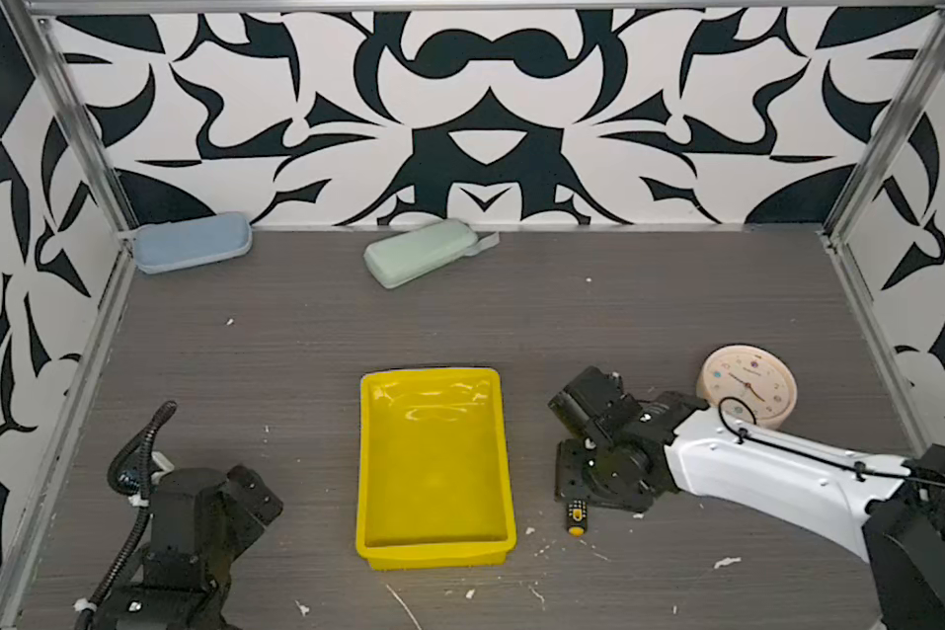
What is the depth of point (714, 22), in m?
1.02
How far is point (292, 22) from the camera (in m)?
1.01
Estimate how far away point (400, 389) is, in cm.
102.7
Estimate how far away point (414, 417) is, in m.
1.03
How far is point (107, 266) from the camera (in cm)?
124.5
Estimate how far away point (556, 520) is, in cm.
91.8
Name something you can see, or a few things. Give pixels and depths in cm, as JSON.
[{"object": "yellow plastic bin", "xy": [433, 491], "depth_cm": 93.8}, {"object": "mint green rectangular case", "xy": [394, 263], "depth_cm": 116.4}, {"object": "blue-grey rectangular case", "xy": [173, 245], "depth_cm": 119.0}]
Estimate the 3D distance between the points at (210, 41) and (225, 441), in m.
0.54
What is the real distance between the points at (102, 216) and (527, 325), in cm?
70.7
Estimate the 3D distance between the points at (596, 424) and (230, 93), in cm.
72.6
